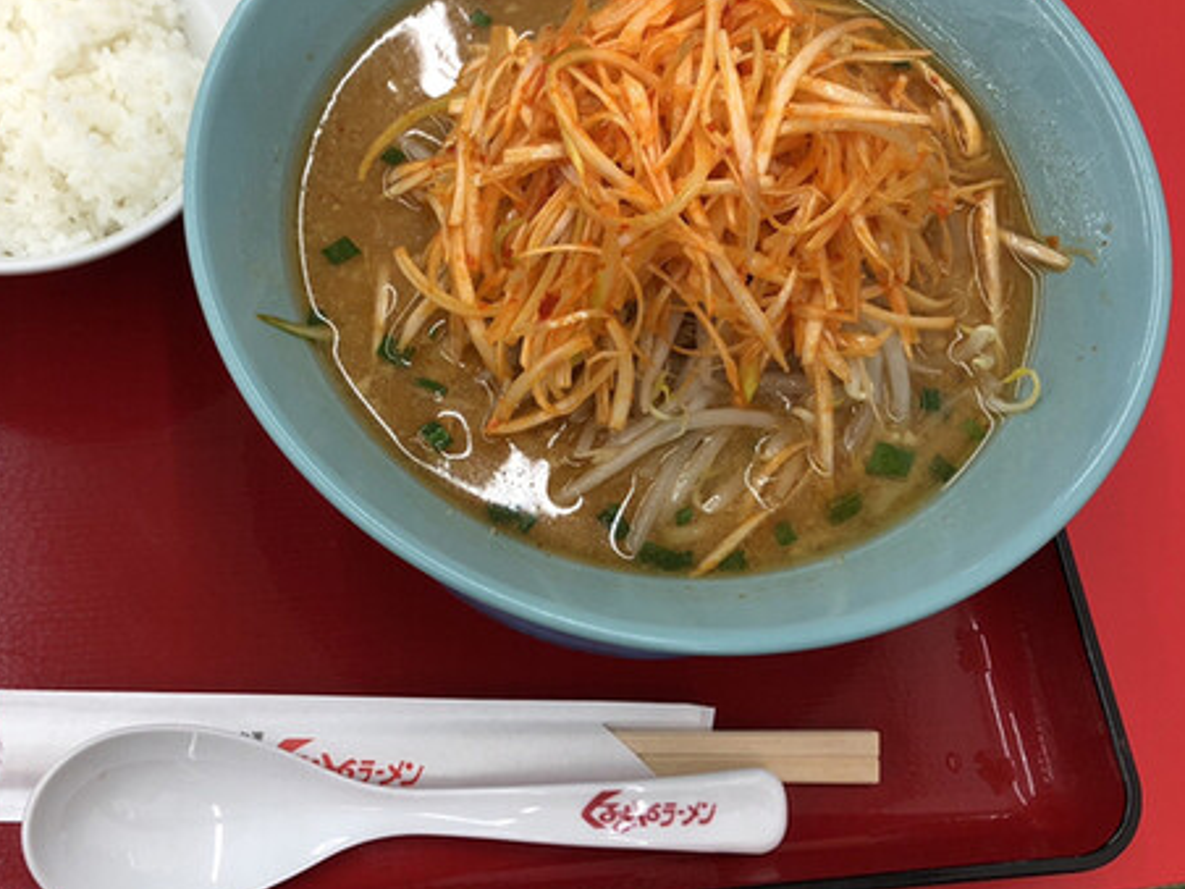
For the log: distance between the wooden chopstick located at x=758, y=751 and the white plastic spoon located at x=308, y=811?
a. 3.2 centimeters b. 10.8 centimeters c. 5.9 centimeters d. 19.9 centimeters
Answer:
b.
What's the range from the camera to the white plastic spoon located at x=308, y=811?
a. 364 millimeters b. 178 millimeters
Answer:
a.
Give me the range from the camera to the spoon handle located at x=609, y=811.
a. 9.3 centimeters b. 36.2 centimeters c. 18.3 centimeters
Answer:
b.
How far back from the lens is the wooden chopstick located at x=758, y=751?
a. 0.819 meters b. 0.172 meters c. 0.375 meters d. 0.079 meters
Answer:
c.
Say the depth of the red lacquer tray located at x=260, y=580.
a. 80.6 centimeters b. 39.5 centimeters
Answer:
b.
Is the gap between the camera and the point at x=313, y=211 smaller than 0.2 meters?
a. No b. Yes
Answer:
a.
